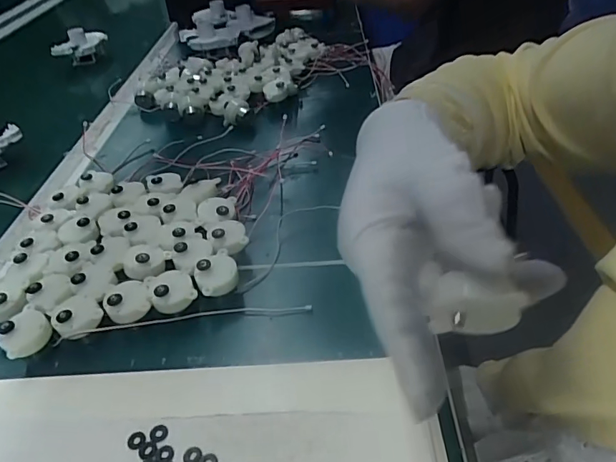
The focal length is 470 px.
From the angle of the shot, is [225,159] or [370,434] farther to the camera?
[225,159]

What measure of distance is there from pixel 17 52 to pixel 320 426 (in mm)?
807

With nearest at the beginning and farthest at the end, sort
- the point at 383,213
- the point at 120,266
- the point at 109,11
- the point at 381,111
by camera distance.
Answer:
1. the point at 383,213
2. the point at 381,111
3. the point at 120,266
4. the point at 109,11

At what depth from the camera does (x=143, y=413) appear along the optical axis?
297mm

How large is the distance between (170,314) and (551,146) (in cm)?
31.1

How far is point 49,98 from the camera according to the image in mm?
835

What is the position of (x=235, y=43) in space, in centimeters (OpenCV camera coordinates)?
(-12.0, -31.1, 78.1)

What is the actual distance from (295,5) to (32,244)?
0.673 metres

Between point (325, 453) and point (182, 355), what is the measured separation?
0.122 m

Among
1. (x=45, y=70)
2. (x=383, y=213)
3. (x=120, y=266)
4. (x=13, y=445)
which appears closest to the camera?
(x=383, y=213)

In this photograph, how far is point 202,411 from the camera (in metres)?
0.295

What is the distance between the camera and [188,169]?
48.8 centimetres

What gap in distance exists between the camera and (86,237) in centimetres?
40.2

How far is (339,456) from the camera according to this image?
263 millimetres

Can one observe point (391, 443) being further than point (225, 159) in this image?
No

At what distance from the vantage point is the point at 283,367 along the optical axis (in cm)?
31.5

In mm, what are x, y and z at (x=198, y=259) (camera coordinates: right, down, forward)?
(-86, 23, 367)

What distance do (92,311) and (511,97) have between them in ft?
1.155

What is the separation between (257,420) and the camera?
288 millimetres

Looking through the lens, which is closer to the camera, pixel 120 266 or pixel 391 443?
pixel 391 443

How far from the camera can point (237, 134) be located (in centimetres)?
57.1

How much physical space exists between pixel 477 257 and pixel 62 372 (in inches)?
11.59

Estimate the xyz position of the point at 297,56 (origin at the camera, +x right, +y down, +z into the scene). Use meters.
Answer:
(-0.015, -0.257, 0.694)
